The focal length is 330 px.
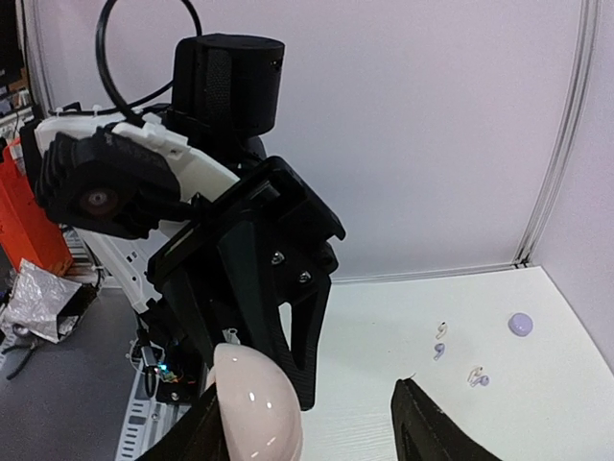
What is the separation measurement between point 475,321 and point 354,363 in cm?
25.2

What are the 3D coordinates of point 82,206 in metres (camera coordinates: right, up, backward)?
(-0.082, 0.008, -0.099)

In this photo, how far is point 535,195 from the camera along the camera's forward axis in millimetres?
625

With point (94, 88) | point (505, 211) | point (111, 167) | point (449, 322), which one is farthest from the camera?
point (505, 211)

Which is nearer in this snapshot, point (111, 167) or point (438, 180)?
point (111, 167)

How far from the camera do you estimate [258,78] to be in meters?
0.176

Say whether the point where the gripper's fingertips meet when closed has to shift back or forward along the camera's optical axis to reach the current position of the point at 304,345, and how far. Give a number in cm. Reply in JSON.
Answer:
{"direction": "forward", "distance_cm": 4.4}

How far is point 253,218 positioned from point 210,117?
0.301ft

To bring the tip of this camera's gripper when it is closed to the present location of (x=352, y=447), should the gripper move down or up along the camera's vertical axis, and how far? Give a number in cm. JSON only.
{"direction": "down", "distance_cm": 24.5}

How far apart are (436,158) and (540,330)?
0.398 m

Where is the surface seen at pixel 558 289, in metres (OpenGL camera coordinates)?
(0.576, -0.137, -0.592)

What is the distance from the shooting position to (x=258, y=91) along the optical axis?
7.13 inches

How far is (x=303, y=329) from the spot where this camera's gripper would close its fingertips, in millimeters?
54

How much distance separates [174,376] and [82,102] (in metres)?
0.487

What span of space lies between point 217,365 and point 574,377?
2.108ft

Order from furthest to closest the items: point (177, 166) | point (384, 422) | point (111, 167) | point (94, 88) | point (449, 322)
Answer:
point (449, 322), point (94, 88), point (384, 422), point (177, 166), point (111, 167)

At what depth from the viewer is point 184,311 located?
138 mm

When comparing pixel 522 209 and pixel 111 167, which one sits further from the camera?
pixel 522 209

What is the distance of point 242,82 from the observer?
0.571 ft

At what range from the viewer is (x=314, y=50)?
44.7cm

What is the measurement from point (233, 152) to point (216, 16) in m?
0.348

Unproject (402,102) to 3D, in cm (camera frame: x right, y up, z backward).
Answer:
(15.6, 21.2, -50.2)

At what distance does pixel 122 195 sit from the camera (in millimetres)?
106

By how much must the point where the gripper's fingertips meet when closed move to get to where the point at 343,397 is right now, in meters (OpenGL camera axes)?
(0.052, -0.198, -0.353)

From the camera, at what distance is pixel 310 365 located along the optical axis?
0.131 m

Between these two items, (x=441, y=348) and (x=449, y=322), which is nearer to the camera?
(x=441, y=348)

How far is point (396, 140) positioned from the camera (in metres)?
0.542
